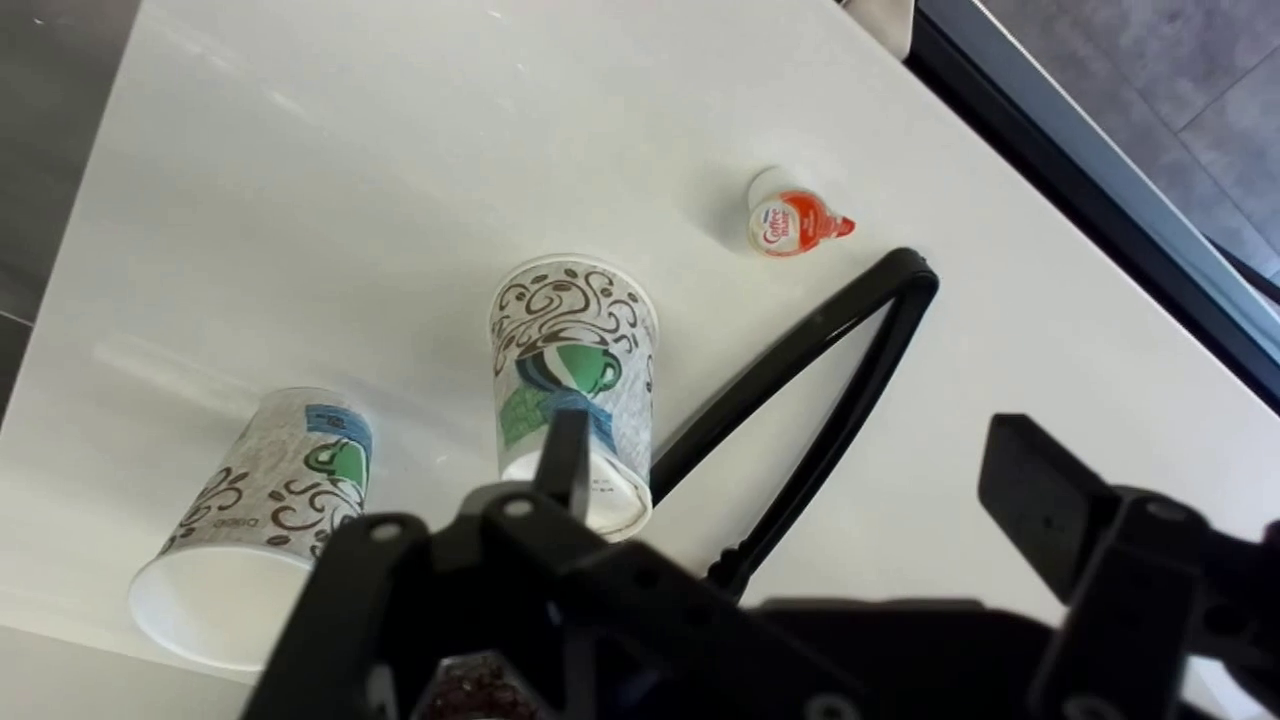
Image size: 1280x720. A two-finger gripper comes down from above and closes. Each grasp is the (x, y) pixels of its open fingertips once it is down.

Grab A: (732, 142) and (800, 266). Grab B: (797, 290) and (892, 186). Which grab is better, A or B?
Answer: A

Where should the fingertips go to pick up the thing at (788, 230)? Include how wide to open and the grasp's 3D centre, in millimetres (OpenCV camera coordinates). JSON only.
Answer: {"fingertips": [[715, 250], [856, 153]], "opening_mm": 75, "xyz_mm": [63, -72, 331]}

